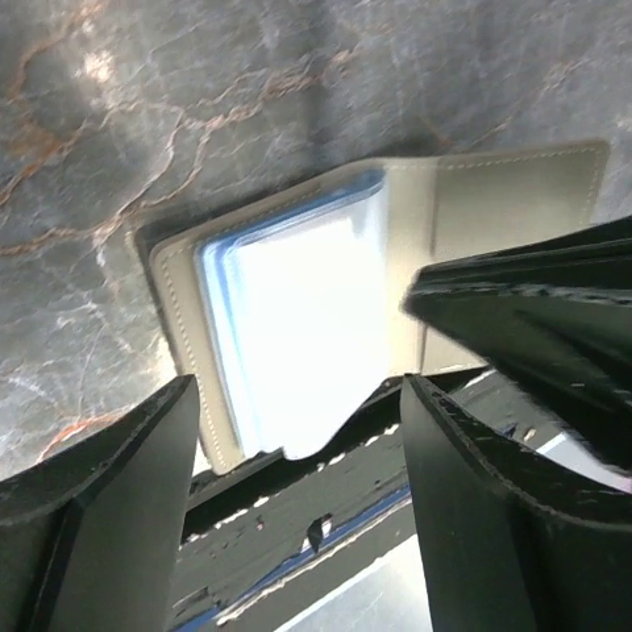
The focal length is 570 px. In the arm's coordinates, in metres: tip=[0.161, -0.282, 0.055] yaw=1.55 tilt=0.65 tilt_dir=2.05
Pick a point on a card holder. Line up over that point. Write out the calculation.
Card holder: pixel (473, 203)
Where the gripper would land: (221, 311)
Error right in the image ≈ 0.090 m
Error up in the image ≈ 0.022 m
Image right, in the arm's axes = (cos(yaw), sin(yaw)) = (cos(1.55), sin(1.55)) = (0.021, 1.000)
Image up, in the arm's axes = (-sin(yaw), cos(yaw)) = (-1.000, 0.021)
Move = error right × image right + error up × image up = 0.090 × (0.021, 1.000) + 0.022 × (-1.000, 0.021) = (-0.020, 0.090) m
New position = tip + move = (0.161, -0.282) + (-0.020, 0.090) = (0.141, -0.192) m
Distance to move = √((-0.020)² + 0.090²) = 0.092 m
Lined up before the move (within 0.02 m)? 0.092 ≥ 0.02, so no
